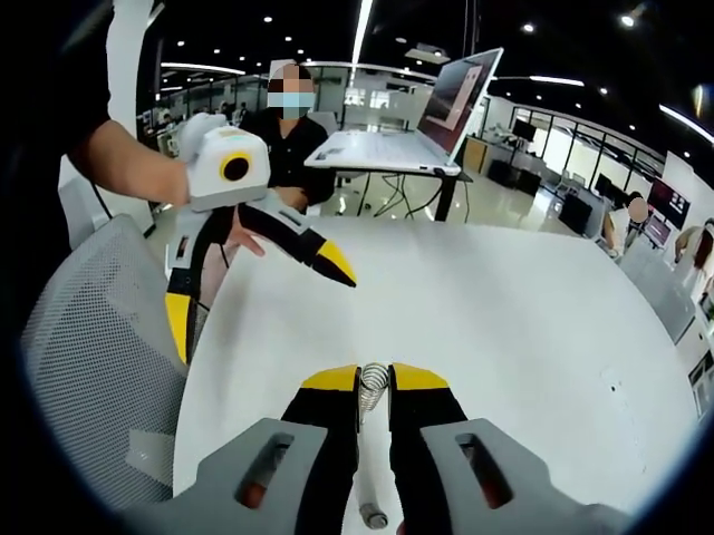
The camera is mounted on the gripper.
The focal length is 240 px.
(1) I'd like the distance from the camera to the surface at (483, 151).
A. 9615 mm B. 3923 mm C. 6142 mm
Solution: B.
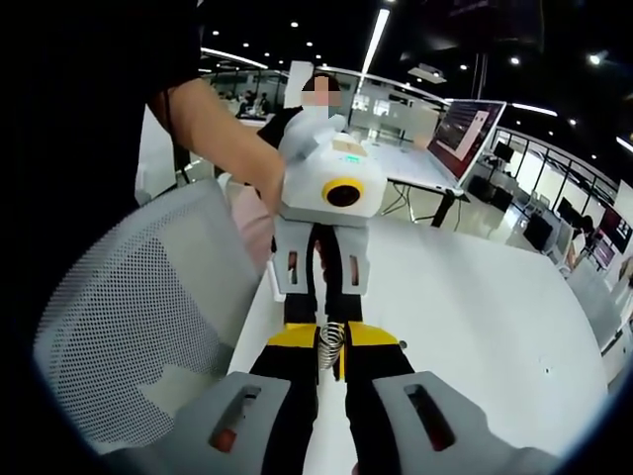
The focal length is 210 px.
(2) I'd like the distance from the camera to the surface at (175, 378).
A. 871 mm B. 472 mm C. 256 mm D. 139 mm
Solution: D.
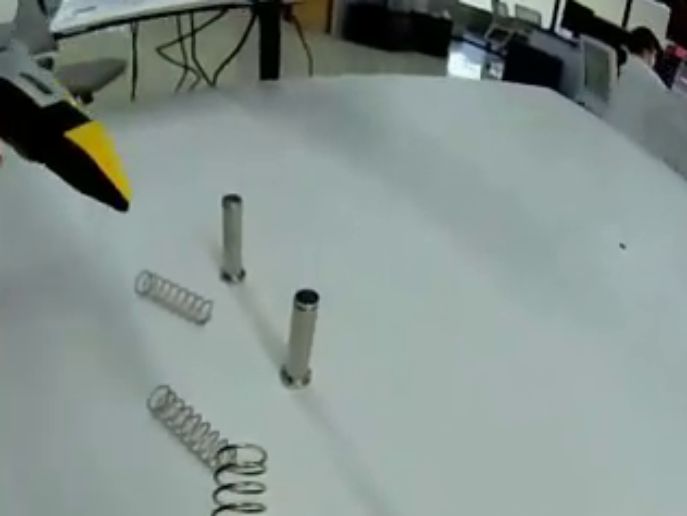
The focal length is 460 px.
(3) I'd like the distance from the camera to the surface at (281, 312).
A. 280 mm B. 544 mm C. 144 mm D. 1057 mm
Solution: A.
